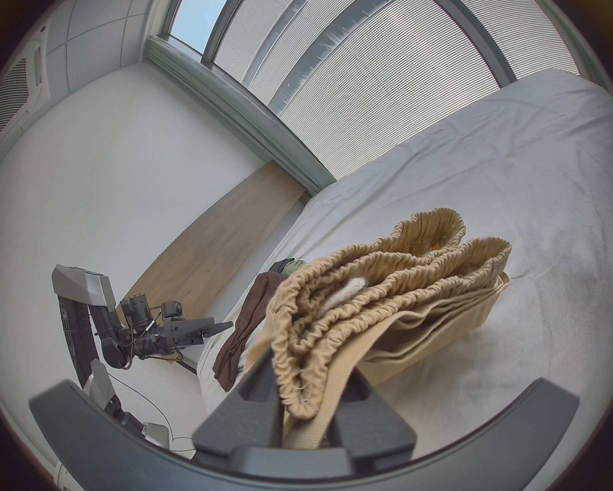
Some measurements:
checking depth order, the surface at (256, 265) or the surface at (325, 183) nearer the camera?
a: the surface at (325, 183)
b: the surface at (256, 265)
b
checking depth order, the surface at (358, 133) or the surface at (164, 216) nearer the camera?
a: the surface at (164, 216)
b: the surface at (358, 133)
a
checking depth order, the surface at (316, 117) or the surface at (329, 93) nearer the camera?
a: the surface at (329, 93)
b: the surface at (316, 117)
a
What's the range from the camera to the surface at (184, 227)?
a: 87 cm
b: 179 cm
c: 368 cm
a
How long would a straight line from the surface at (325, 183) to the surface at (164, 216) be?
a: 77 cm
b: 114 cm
b
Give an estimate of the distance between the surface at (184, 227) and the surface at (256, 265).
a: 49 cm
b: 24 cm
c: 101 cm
a
